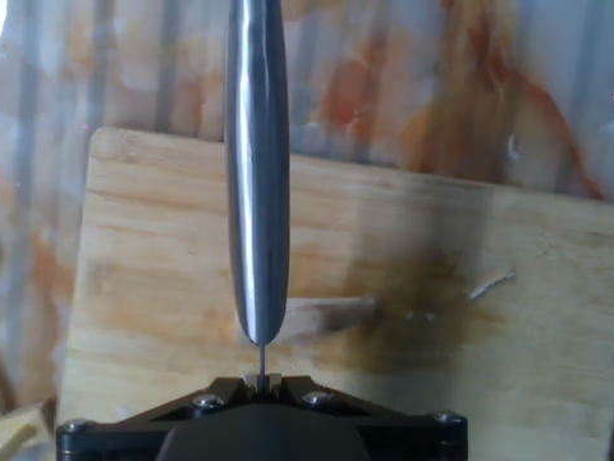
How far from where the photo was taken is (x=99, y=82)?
1.083 ft

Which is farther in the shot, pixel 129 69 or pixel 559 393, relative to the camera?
pixel 559 393

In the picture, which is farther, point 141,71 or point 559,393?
point 559,393

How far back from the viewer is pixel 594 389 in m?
0.355

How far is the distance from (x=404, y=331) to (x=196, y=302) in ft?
0.406

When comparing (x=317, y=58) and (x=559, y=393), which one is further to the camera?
(x=559, y=393)

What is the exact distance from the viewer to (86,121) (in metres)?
0.333

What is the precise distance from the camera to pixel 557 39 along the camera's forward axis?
337 mm

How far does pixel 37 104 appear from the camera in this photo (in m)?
0.331

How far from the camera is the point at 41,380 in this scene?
1.178 feet

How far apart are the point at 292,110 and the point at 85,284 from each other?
6.25 inches

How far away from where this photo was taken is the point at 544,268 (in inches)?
13.44

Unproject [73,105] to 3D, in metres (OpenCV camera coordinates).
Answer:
(-0.137, -0.073, 0.332)

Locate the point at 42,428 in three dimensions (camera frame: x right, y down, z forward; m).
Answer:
(-0.163, 0.122, 0.351)

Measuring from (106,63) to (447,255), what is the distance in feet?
0.740

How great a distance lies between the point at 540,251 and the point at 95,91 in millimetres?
273

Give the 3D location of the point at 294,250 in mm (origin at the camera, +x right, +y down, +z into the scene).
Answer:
(-7, 11, 334)

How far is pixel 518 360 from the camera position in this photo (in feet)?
1.148

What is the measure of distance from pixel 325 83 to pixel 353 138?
0.117 ft

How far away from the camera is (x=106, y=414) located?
34.7 centimetres

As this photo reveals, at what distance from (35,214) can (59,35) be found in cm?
10.6
